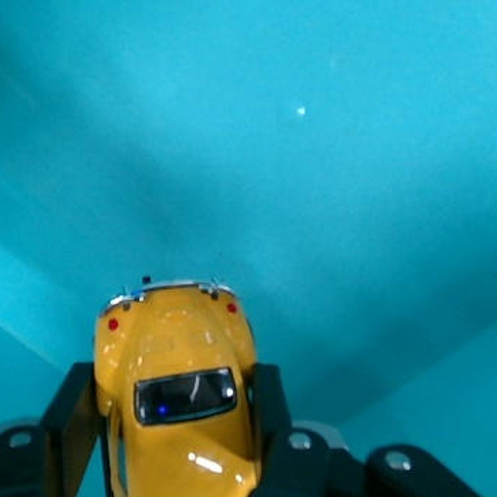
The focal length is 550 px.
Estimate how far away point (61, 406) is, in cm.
13.2
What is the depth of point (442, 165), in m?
0.177
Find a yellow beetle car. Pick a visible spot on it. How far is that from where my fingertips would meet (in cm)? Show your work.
Where the fingertips would meet: at (177, 395), depth: about 16.4 cm
Yellow beetle car: at (178, 398), depth: about 13.2 cm
Forward = object depth - fingertip depth = 13.2 - 16.4 = -3.2 cm
Right of the fingertips: about 0.2 cm
Down from the fingertips: about -1.1 cm
Distance = sqrt(forward^2 + right^2 + down^2) = sqrt((-3.2)^2 + 0.2^2 + (-1.1)^2) = 3.4 cm
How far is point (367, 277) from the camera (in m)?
0.196
